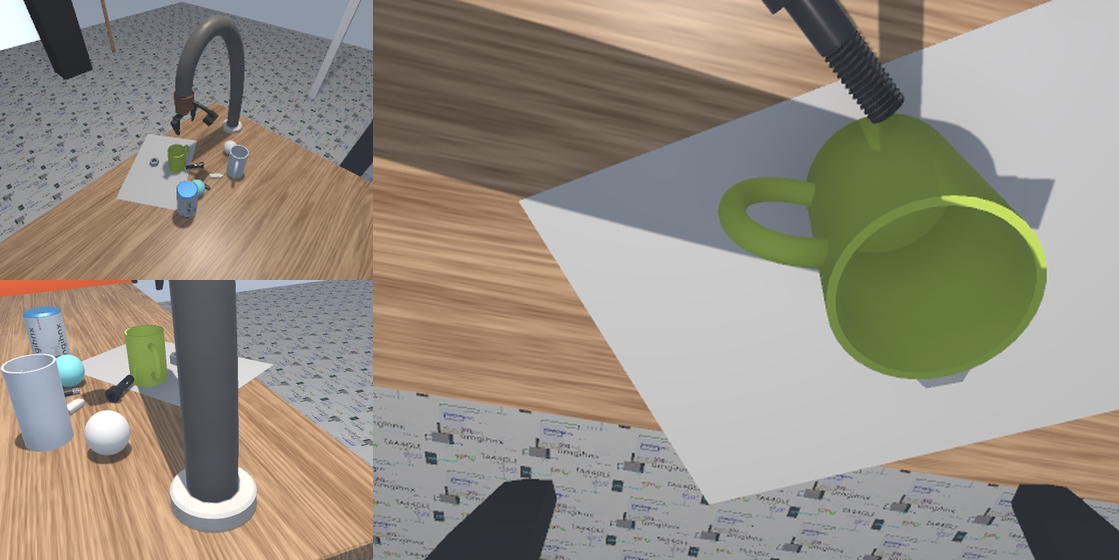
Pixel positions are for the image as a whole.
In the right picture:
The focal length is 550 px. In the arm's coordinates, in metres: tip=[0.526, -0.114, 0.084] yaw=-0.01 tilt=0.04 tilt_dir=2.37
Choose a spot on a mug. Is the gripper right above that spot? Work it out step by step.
Mug: pixel (912, 266)
Going straight down, the gripper lands at: (775, 250)
Offset right in the picture ≈ 0.063 m
Offset up in the picture ≈ -0.034 m
Picture right, in the arm's axes = (cos(yaw), sin(yaw)) = (cos(-0.01), sin(-0.01)) = (1.000, -0.010)
Picture up, in the arm's axes = (-sin(yaw), cos(yaw)) = (0.010, 1.000)
Move = offset right × picture right + offset up × picture up = 0.063 × (1.000, -0.010) + (-0.034) × (0.010, 1.000) = (0.063, -0.035) m
New position = tip + move = (0.526, -0.114) + (0.063, -0.035) = (0.589, -0.149) m
Distance to move = √(0.063² + (-0.035)²) = 0.072 m
Lined up (within 0.02 m)? 0.072 ≥ 0.02, so no
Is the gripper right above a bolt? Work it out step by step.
Bolt: pixel (824, 23)
Going straight down, the gripper lands at: (775, 250)
Offset right in the picture ≈ 0.015 m
Offset up in the picture ≈ 0.060 m
Picture right, in the arm's axes = (cos(yaw), sin(yaw)) = (cos(-0.01), sin(-0.01)) = (1.000, -0.010)
Picture up, in the arm's axes = (-sin(yaw), cos(yaw)) = (0.010, 1.000)
Move = offset right × picture right + offset up × picture up = 0.015 × (1.000, -0.010) + 0.060 × (0.010, 1.000) = (0.016, 0.060) m
New position = tip + move = (0.526, -0.114) + (0.016, 0.060) = (0.542, -0.054) m
Distance to move = √(0.016² + 0.060²) = 0.062 m
Lined up (within 0.02 m)? 0.062 ≥ 0.02, so no
